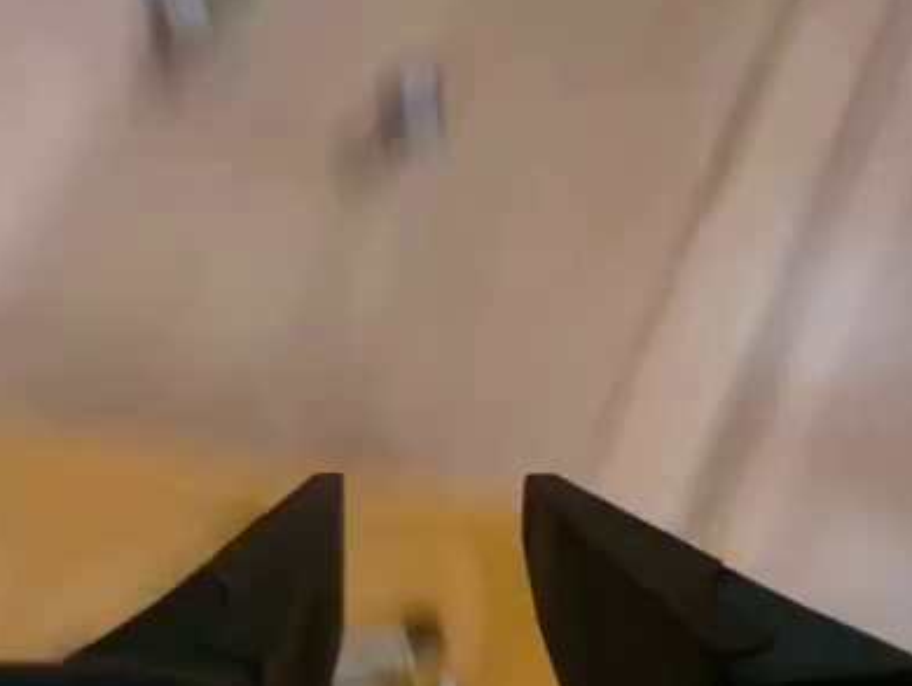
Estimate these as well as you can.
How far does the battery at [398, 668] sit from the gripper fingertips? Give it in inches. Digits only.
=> 5.8
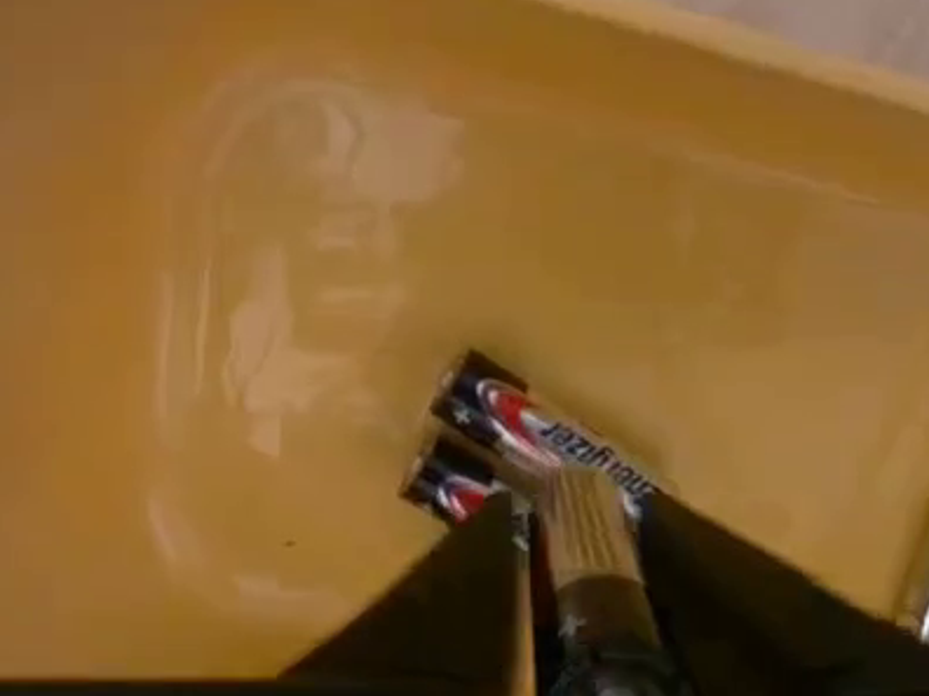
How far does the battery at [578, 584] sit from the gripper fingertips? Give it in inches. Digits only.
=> 1.1
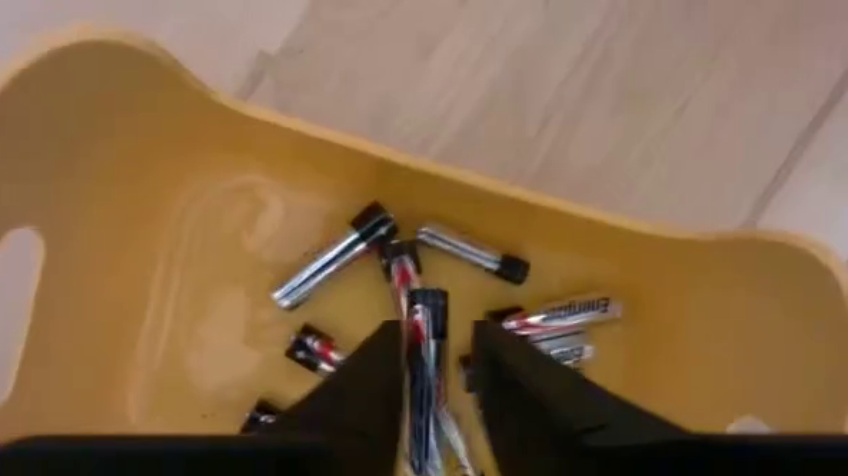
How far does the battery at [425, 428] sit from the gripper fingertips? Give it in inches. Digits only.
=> 0.8
